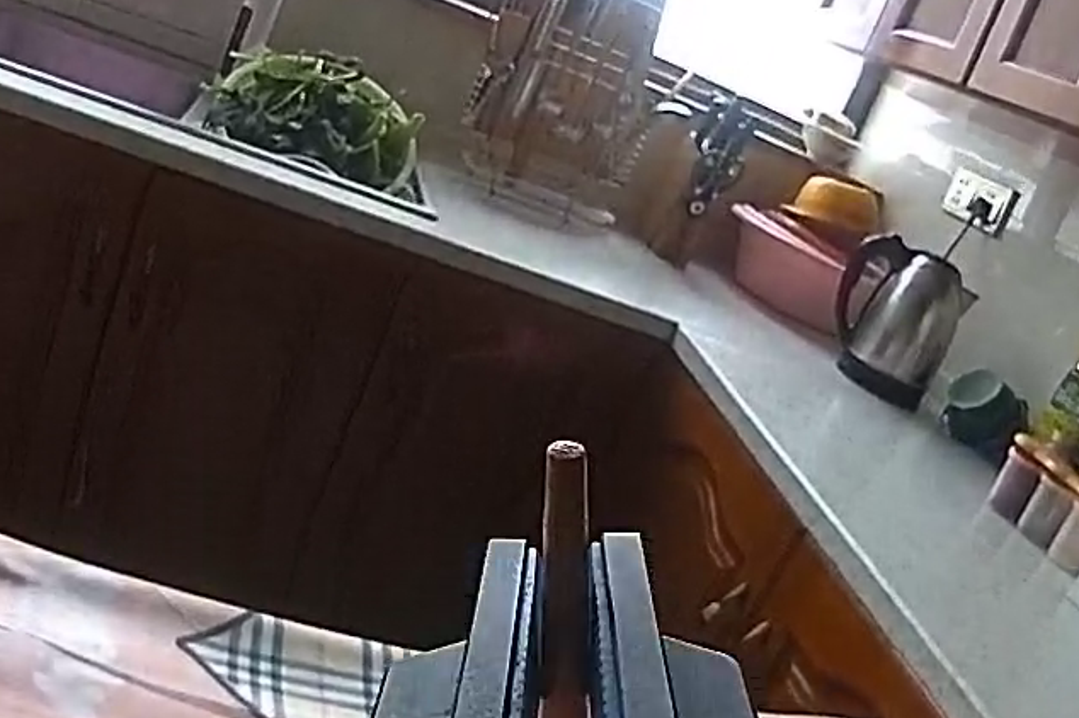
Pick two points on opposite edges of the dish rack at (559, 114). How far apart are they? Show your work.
Physical size ≈ 28.1 cm
Edges: (482, 67), (647, 109)
Size in pixels = √((647 − 482)² + (109 − 67)²) = 170 px
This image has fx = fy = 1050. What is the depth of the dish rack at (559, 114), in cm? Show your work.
Distance = focal length × physical size / size in pixels = 1050 × 28.1 / 170 = 173.6 cm
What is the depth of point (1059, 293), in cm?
148.2
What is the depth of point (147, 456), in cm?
133.6
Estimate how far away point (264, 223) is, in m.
1.256
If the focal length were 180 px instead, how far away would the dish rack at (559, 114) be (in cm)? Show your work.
Distance = focal length × physical size / size in pixels = 180 × 28.1 / 170 = 29.8 cm
